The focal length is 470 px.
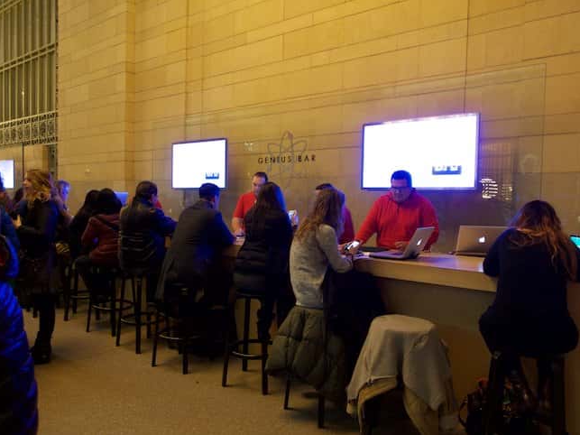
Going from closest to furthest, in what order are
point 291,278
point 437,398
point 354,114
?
point 437,398, point 291,278, point 354,114

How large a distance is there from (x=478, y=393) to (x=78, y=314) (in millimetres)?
4376

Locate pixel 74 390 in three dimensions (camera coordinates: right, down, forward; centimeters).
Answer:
(-150, 120, 324)

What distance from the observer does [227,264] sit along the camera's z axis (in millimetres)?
3877

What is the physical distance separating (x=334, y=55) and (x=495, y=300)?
3752 millimetres

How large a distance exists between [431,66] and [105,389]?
3954mm

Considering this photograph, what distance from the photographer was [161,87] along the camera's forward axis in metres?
7.27

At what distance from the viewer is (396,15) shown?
4.73 metres

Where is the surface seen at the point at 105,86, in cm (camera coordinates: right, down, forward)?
(-319, -226, 806)

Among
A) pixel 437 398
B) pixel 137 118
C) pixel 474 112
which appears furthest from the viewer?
pixel 137 118

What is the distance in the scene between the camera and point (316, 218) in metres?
2.76

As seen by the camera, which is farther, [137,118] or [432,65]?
[137,118]

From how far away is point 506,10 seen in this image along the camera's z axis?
161 inches

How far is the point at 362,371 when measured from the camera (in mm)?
2479

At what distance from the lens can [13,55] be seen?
35.9 feet

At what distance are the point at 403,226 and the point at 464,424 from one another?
5.80 feet

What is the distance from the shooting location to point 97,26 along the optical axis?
819 cm

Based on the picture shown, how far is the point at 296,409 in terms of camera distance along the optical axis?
117 inches

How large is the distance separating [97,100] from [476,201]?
6751 mm

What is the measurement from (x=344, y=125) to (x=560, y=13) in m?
2.20

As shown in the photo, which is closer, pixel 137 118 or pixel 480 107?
pixel 480 107

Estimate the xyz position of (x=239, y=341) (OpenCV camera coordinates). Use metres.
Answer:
(-0.37, 0.90, 3.38)

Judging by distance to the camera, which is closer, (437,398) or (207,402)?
(437,398)
